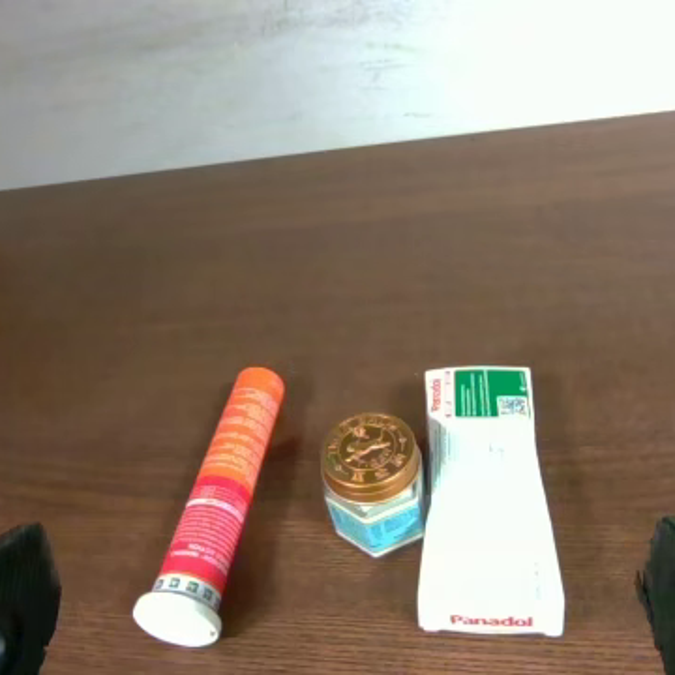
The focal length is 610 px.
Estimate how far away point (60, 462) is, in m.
0.34
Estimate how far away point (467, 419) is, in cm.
27.4
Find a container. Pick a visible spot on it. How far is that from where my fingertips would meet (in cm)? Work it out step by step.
Where the fingertips would meet: at (349, 554), depth ≈ 9.5 cm
Container: at (374, 477), depth ≈ 23.6 cm
Forward = object depth - fingertip depth = 23.6 - 9.5 = 14.1 cm
Right of the fingertips ≈ 0.8 cm
Down from the fingertips ≈ 2.0 cm
Distance = sqrt(forward^2 + right^2 + down^2) = sqrt(14.1^2 + 0.8^2 + 2.0^2) = 14.3 cm
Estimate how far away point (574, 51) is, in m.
0.53
